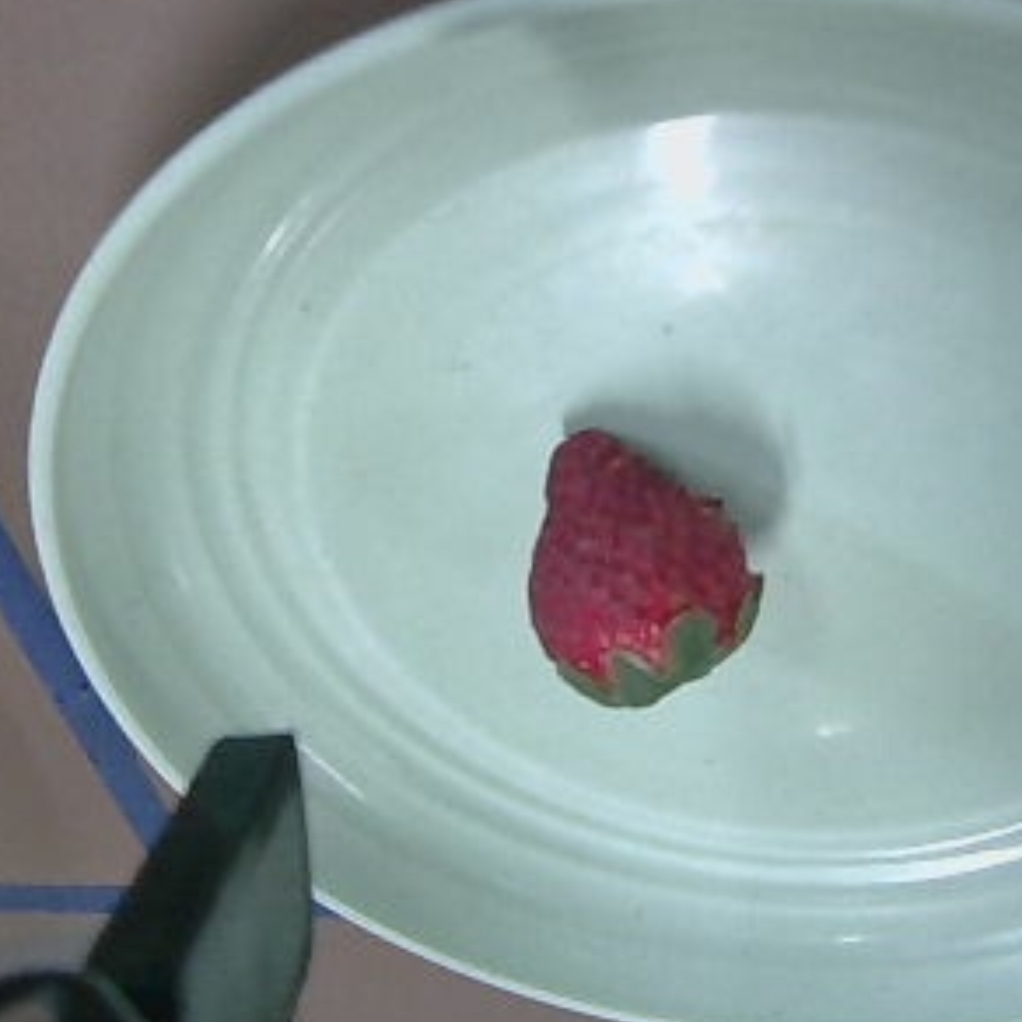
With the gripper opened to 2 in, will the strawberry fit between the fingers?
=> Yep
